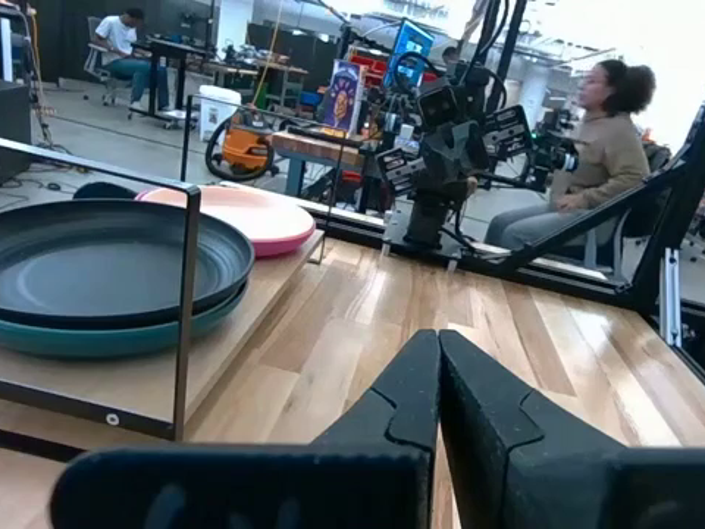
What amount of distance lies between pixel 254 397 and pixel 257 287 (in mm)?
112

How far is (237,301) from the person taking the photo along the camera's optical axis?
1.176 ft

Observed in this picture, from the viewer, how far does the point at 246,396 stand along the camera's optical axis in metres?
0.38

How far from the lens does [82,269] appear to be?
0.38 m

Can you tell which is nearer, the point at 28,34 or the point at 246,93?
the point at 28,34

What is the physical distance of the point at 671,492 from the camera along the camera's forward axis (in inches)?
1.31

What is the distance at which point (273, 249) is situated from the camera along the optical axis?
0.51 meters

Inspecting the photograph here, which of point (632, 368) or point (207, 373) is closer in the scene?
point (207, 373)

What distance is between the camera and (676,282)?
0.68 meters

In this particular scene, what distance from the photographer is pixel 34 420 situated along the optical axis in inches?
12.62

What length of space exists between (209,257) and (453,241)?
47.4cm

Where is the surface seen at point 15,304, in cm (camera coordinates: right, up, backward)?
(-21.3, -2.6, -32.1)

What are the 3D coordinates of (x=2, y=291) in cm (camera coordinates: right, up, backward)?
(-22.8, -1.8, -33.2)

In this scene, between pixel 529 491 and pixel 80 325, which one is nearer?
pixel 529 491

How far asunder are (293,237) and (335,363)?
0.486ft

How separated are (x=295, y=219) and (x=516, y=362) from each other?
11.79 inches

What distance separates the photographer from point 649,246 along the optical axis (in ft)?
2.30

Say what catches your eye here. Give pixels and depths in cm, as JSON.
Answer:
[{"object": "dark teal plate", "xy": [58, 337], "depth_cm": 28.1}]
